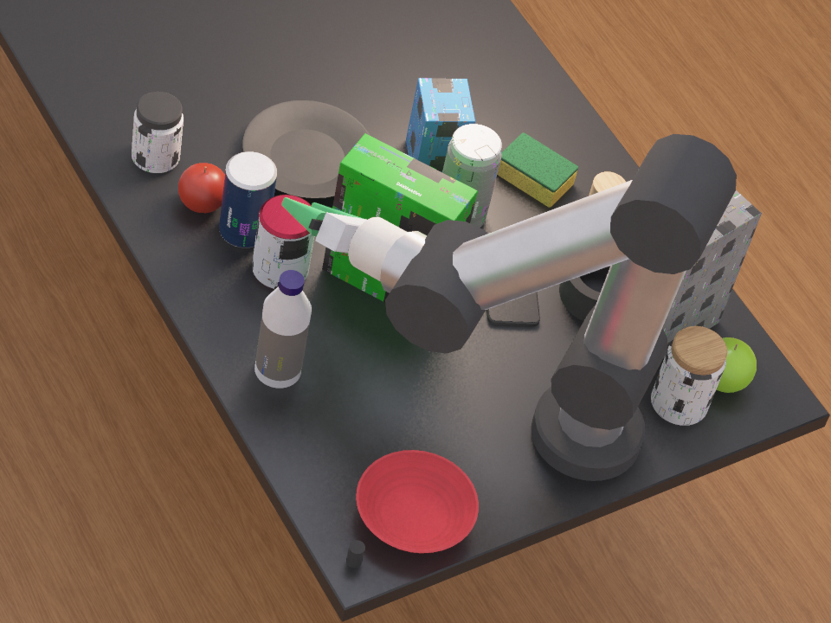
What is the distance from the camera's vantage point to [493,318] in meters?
2.98

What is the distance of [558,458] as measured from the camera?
2.83 m

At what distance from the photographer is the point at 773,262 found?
3985 millimetres

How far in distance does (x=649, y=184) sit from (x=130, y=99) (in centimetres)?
93.0

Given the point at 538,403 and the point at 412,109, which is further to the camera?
the point at 412,109

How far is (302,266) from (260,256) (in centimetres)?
5.5

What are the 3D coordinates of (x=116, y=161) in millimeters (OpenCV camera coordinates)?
(-400, -201, 3071)

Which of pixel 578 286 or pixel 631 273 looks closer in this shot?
pixel 631 273

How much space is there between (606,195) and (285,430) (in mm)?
541

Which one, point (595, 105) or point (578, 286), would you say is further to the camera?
point (595, 105)

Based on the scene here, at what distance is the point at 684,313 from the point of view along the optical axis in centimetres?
292.9

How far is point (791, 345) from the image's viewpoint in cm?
387.1

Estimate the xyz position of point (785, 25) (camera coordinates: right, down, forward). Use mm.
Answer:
(705, -545, 4374)

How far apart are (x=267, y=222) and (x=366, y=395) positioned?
0.25m

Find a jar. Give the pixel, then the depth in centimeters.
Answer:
[157,132], 300.2 centimeters

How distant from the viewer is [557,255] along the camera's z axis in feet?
8.44

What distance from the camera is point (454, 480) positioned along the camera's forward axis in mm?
2795

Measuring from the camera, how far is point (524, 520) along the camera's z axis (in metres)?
2.80
